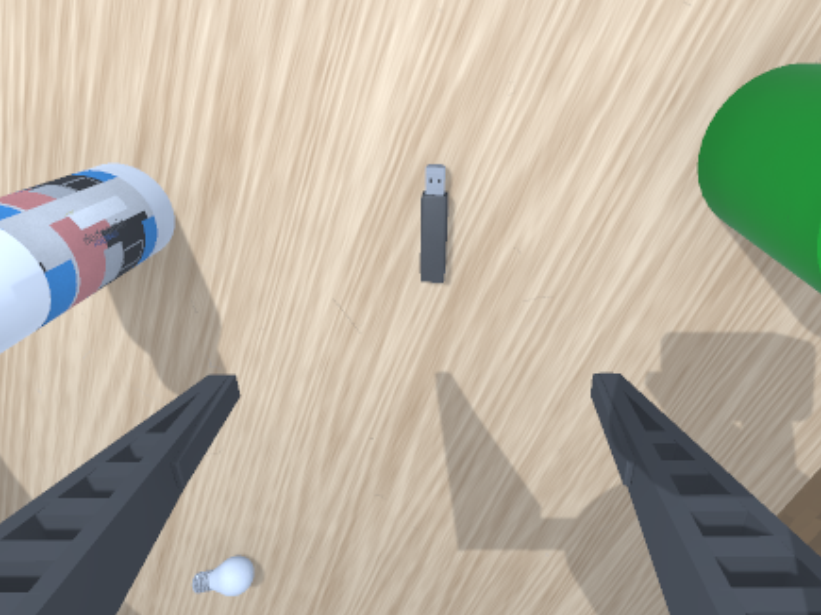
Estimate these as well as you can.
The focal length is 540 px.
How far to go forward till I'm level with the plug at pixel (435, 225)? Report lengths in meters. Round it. Roughly 0.12 m ahead of the tips.
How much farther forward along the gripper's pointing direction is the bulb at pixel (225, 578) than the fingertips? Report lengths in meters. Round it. I'd say 0.12 m.
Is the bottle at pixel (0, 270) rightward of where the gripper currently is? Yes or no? No
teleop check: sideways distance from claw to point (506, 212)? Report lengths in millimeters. Best guess: 32 mm to the right.
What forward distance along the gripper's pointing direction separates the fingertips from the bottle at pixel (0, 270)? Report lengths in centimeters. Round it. Around 5 cm to go.
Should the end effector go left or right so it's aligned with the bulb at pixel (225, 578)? Hmm, left.
